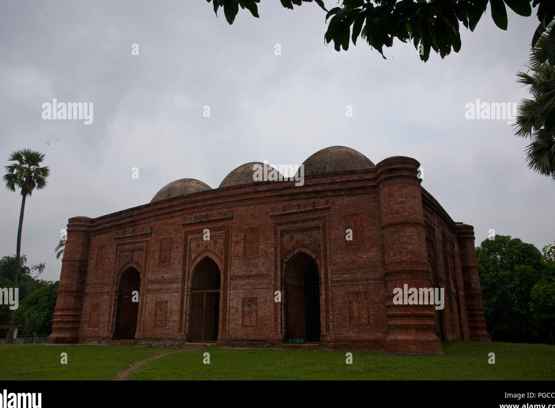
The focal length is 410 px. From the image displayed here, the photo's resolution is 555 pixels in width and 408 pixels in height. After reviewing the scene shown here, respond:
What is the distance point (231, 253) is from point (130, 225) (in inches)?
222

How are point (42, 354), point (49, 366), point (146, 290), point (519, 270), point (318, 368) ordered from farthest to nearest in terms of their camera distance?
point (519, 270), point (146, 290), point (42, 354), point (49, 366), point (318, 368)

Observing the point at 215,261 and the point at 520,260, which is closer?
the point at 215,261

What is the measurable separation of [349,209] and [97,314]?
39.3 ft

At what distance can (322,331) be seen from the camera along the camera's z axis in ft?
42.1

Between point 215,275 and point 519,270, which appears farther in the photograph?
point 519,270

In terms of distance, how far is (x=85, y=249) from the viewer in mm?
19302

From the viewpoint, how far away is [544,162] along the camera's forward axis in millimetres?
11742

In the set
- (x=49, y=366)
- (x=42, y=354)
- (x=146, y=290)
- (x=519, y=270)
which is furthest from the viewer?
(x=519, y=270)

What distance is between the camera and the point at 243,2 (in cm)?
252

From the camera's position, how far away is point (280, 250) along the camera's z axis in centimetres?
1425

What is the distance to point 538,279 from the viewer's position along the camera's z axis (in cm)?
2551

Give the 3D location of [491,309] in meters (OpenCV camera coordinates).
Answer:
(13.36, 6.61, 25.90)

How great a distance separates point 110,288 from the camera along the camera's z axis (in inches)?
706

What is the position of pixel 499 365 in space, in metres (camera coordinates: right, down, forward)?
(4.96, 3.61, 9.32)

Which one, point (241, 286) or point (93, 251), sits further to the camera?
point (93, 251)

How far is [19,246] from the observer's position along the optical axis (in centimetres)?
2525

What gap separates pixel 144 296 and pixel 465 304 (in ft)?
47.5

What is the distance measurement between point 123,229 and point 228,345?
7.53 m

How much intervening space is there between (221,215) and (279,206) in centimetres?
241

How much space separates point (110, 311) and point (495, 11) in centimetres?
1839

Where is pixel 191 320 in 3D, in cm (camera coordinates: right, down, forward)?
(-321, 434, 1550)

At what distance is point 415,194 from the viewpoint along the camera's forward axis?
12409mm
